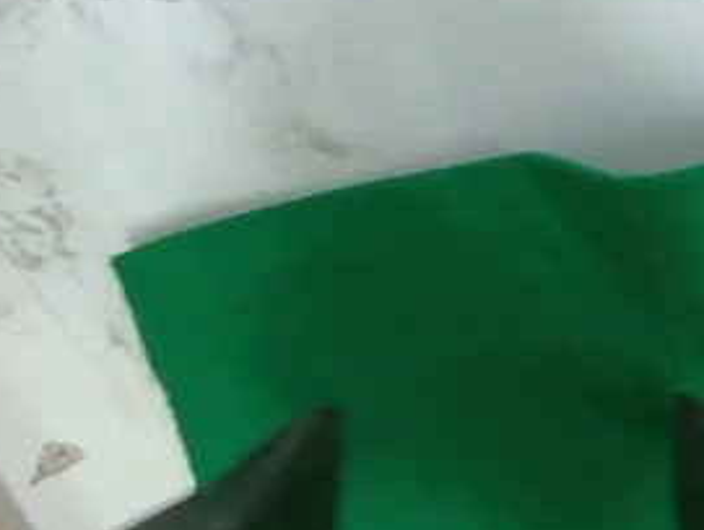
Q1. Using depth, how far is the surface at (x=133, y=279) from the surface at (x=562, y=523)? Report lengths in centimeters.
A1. roughly 7.8 centimeters

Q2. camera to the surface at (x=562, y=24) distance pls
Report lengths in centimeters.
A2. roughly 14.1 centimeters

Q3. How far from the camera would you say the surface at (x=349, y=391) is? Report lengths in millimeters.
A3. roughly 162 millimeters

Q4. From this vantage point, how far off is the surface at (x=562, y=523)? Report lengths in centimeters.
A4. roughly 15.6 centimeters

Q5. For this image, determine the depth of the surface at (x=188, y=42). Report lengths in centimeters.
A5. roughly 15.8 centimeters

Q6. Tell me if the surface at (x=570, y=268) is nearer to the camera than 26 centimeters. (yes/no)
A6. yes

